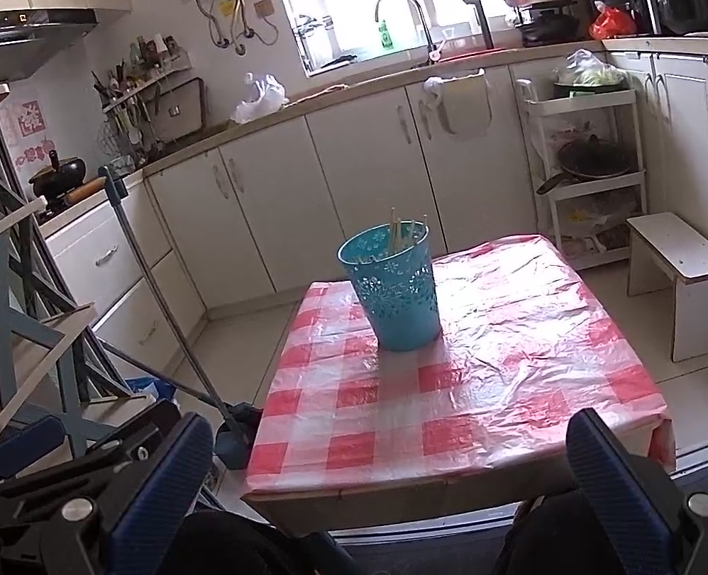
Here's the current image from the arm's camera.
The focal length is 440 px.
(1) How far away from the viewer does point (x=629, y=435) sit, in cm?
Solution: 37.4cm
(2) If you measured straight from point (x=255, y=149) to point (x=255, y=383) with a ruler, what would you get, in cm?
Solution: 85.3cm
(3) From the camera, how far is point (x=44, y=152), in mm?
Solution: 1647mm
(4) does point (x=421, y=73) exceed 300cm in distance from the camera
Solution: no
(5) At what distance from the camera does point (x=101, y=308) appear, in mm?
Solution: 1330mm
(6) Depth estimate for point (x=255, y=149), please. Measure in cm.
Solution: 156.2cm
